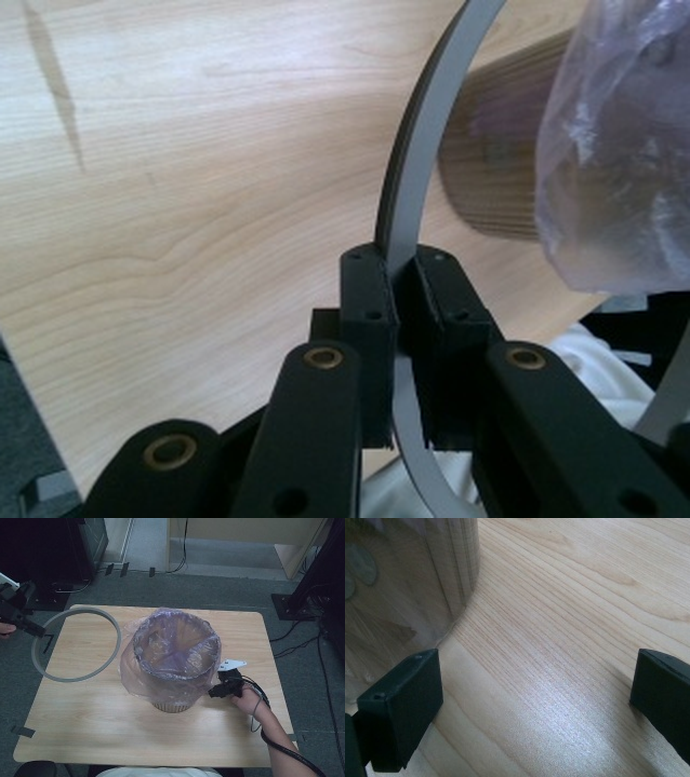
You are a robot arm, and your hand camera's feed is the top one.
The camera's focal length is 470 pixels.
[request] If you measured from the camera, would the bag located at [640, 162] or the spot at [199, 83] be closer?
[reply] the bag located at [640, 162]
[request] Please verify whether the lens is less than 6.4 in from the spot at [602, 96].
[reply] no
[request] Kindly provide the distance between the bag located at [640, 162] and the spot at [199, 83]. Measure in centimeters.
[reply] 27.1 cm
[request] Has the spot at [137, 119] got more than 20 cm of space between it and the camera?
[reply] yes
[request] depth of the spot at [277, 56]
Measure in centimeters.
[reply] 34.0 cm
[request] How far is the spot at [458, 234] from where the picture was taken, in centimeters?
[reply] 44.8 cm
